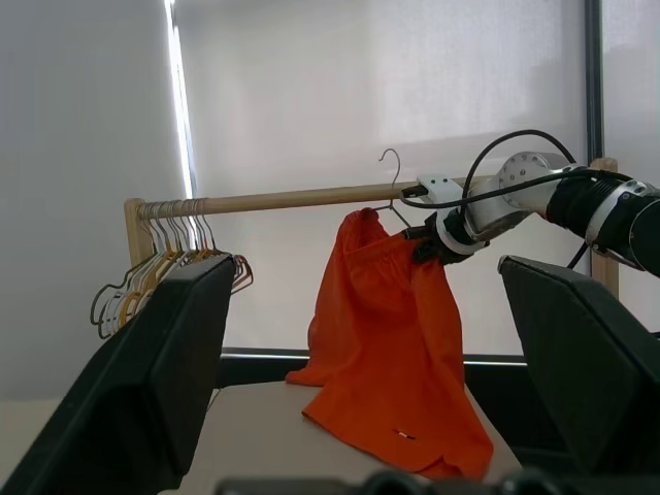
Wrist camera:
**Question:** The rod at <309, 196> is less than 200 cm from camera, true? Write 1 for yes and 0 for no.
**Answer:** 1

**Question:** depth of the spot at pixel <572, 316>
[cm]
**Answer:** 7.5 cm

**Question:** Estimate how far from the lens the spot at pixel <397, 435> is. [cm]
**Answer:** 50.4 cm

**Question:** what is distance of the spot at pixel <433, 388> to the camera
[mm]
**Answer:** 528 mm

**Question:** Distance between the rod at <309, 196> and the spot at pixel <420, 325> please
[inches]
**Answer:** 11.7 in

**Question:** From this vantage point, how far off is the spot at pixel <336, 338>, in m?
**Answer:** 0.656 m

